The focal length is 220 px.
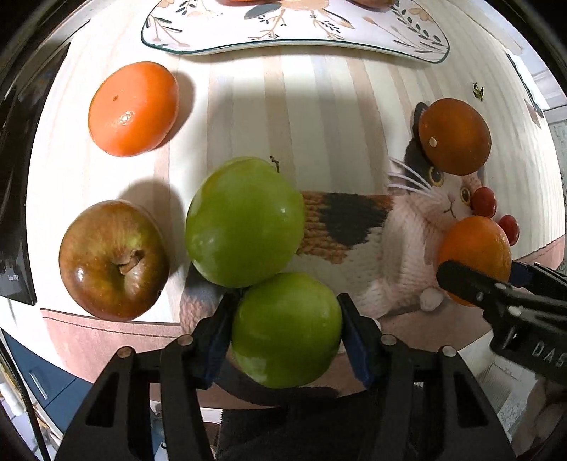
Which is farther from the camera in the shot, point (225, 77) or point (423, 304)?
point (423, 304)

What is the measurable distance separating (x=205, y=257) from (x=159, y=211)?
6.2cm

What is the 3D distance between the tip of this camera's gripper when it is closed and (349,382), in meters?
0.09

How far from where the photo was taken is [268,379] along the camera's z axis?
0.08 metres

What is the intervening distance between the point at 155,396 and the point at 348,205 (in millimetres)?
215

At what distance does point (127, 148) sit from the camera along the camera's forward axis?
0.08 metres

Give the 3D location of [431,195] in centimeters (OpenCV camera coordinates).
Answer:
(9.8, -3.0, 12.0)

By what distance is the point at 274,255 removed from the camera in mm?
83

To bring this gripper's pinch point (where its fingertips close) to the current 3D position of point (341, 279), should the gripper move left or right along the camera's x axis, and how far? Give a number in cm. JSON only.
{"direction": "right", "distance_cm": 3.3}

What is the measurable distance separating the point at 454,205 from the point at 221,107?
0.558 feet

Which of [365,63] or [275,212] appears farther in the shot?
[365,63]

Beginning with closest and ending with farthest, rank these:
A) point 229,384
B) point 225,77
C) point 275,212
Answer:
point 275,212 < point 225,77 < point 229,384

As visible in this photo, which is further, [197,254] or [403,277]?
[403,277]

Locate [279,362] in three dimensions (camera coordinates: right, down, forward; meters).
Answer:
(-0.002, 0.050, 0.078)

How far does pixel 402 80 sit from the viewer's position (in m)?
0.11

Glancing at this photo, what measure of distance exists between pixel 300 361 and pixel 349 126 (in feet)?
0.42

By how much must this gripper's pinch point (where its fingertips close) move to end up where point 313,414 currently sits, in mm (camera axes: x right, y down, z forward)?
(23, 106, 3)

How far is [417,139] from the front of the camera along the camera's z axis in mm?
117

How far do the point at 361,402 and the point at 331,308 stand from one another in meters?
0.12

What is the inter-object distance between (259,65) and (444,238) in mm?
169

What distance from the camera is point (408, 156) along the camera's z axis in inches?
4.63

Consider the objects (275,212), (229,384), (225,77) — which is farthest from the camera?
(229,384)

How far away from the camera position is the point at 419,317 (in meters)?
0.13

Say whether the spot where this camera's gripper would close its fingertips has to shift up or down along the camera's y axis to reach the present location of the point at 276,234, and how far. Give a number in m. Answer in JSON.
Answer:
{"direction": "up", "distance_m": 0.037}

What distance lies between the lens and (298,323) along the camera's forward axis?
0.08 meters

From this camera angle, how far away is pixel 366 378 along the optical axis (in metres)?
0.06

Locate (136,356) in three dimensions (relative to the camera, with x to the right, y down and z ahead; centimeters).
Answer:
(-5.9, 4.6, 6.2)
